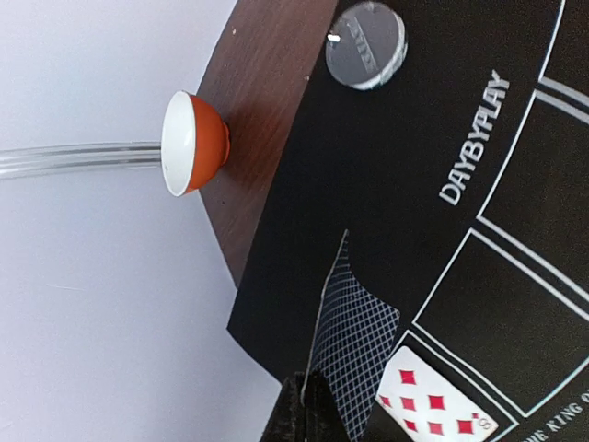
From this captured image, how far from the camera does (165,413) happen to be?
28.4 cm

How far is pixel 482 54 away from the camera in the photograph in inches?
4.86

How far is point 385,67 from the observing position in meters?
0.162

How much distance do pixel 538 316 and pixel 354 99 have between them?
166 mm

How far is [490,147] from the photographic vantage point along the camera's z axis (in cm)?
13.1

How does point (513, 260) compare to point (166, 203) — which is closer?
point (513, 260)

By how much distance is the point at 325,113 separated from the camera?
204 millimetres

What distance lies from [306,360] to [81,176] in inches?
16.59

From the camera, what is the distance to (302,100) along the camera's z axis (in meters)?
0.217

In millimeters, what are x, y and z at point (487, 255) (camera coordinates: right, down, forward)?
(94, 13, 140)

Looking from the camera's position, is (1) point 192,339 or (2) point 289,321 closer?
(2) point 289,321

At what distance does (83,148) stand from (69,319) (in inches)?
10.38

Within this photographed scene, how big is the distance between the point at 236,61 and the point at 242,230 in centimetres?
19.1

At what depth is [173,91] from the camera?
1.280 feet

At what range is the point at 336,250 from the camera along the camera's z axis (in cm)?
21.5

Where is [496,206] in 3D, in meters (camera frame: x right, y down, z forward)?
(0.096, -0.012, 0.133)

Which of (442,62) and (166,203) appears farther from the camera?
(166,203)

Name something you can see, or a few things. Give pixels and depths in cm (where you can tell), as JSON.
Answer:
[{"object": "black mat", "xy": [414, 138], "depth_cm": 16.3}, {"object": "wooden table", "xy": [267, 101], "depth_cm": 27.2}, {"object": "grey button disc", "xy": [365, 44], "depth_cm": 16.7}, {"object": "single card", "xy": [354, 341]}, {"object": "small orange-and-white bowl", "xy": [195, 143], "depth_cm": 27.5}]
